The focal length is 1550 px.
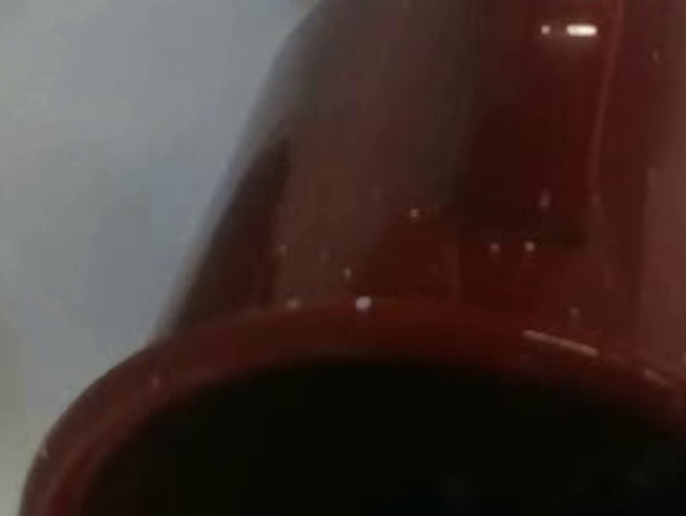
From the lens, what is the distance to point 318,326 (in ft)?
0.445

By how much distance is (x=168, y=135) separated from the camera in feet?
0.991

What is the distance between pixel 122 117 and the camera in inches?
11.91

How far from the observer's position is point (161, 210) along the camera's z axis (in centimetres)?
30.8

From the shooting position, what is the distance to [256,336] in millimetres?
138

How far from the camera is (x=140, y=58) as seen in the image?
0.975 ft

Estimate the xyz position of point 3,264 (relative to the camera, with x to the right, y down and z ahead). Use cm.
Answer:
(-6.6, 0.1, 32.0)

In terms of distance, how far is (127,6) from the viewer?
0.964 feet

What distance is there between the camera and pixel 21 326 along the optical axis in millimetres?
325

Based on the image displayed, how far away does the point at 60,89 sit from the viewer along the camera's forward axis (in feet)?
0.993
